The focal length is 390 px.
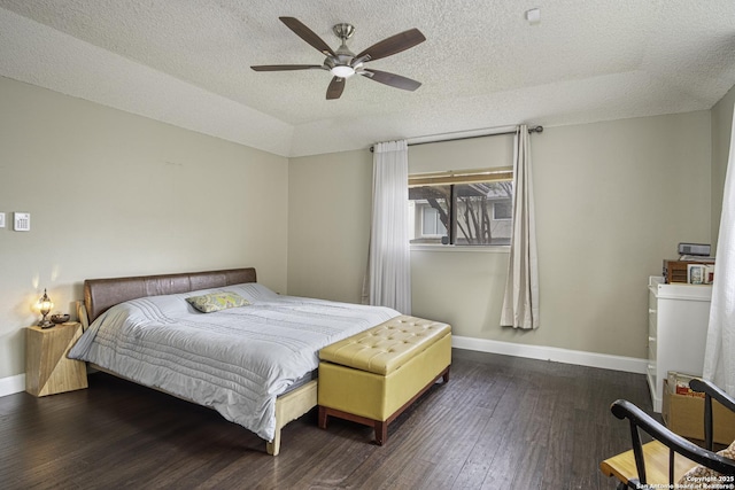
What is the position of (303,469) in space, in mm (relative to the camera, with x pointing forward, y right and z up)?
(2121, -347, -1227)

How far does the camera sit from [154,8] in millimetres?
2545

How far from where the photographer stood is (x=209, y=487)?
6.44 ft

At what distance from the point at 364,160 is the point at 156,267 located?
9.19 feet

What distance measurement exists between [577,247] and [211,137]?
4.24 m

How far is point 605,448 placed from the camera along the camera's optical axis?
2.35m

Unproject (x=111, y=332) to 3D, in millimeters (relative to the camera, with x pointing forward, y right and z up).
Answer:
(3154, -2071, -708)

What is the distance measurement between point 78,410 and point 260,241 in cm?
287

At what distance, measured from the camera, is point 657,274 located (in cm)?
366

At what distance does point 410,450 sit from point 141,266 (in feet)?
10.3

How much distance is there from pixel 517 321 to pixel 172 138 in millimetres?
4178

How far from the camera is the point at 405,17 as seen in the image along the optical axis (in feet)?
8.46

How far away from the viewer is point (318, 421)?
8.59ft

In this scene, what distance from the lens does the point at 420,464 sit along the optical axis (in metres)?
2.20

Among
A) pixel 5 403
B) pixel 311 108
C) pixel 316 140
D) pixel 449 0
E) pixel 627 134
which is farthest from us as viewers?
pixel 316 140

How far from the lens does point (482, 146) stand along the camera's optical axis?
14.5ft

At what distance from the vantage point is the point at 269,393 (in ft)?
7.22

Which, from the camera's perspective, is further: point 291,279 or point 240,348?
point 291,279

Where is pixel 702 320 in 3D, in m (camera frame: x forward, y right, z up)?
(2.72, 2.34, -0.53)

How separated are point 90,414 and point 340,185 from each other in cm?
368

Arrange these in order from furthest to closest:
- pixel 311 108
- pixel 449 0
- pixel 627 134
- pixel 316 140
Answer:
pixel 316 140 > pixel 311 108 > pixel 627 134 > pixel 449 0

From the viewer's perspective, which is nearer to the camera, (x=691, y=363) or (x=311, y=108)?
(x=691, y=363)

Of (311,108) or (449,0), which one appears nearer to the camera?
(449,0)
